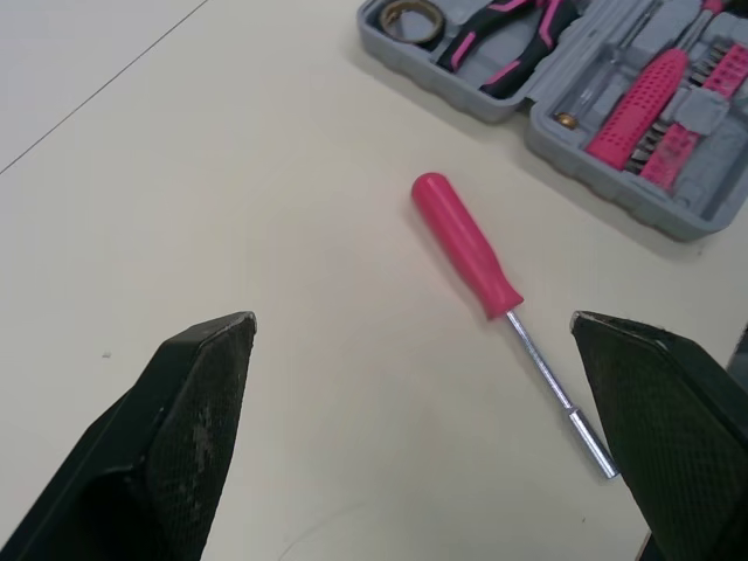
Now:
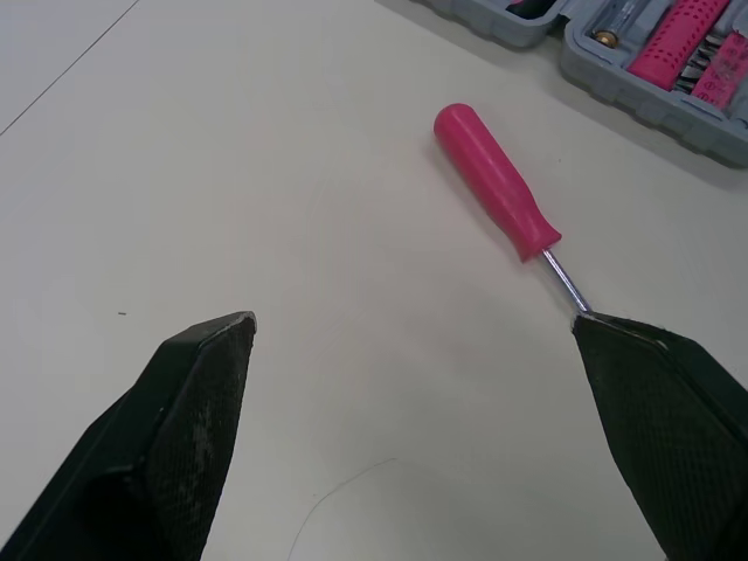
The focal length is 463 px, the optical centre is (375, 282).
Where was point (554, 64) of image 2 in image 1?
[521, 139]
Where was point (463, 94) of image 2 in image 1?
[438, 162]
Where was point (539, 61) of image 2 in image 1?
[508, 135]
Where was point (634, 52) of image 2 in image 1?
[591, 133]
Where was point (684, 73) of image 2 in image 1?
[634, 155]
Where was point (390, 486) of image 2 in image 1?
[358, 534]
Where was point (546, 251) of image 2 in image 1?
[509, 313]
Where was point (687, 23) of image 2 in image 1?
[637, 112]
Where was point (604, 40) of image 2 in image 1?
[565, 121]
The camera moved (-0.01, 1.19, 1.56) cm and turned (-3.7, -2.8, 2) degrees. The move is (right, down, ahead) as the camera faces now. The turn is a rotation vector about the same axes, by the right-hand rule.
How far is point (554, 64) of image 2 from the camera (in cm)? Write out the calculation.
Match in image 1: (521, 139)
Lens distortion: small
With the camera's turn undone = (521, 139) rotated by (3.7, 2.8, -2) degrees = (544, 97)
Shift in y = 97 - 64 = 33 px
Pixels from centre = 97 - 282 = -185 px
Depth = (focal length × move down - pixels from centre × move ahead) / shift = (463 × 1.19 - (-185) × 1.56) / 33 = (550.97 - (-288.6)) / 33 = 839.57 / 33 = 25.4 cm
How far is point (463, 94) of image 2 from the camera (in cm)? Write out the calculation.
Match in image 1: (438, 162)
Lens distortion: small
With the camera's turn undone = (438, 162) rotated by (3.7, 2.8, -2) degrees = (458, 126)
Shift in y = 126 - 94 = 32 px
Pixels from centre = 126 - 282 = -156 px
Depth = (focal length × move down - pixels from centre × move ahead) / shift = (463 × 1.19 - (-156) × 1.56) / 32 = (550.97 - (-243.36)) / 32 = 794.33 / 32 = 24.8 cm
